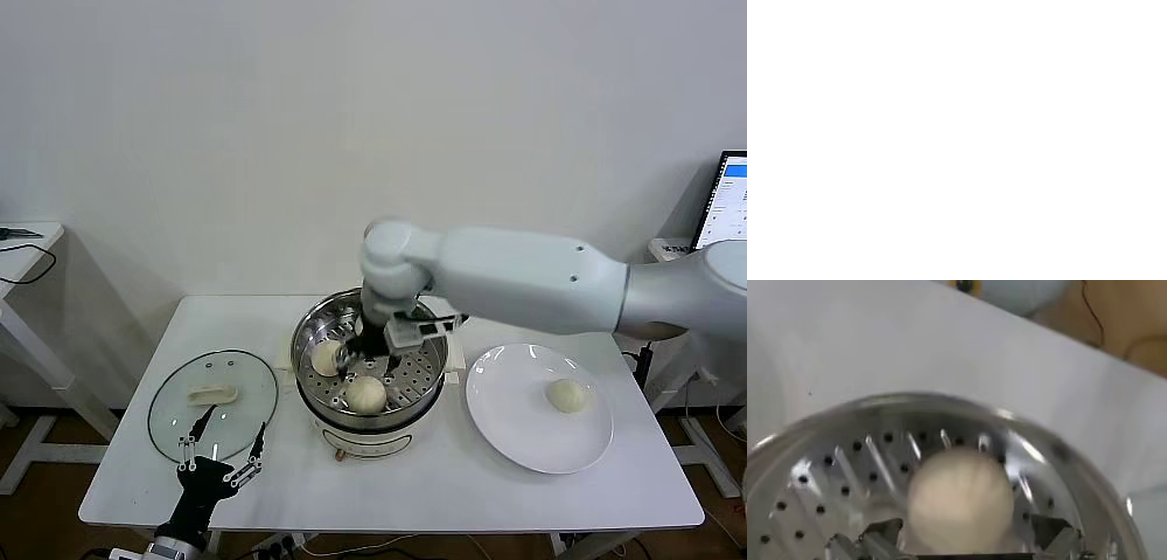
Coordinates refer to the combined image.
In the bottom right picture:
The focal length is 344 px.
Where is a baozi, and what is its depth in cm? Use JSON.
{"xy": [958, 500], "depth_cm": 21.7}
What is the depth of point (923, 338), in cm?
37.9
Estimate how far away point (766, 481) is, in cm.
23.7
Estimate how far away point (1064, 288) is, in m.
0.978
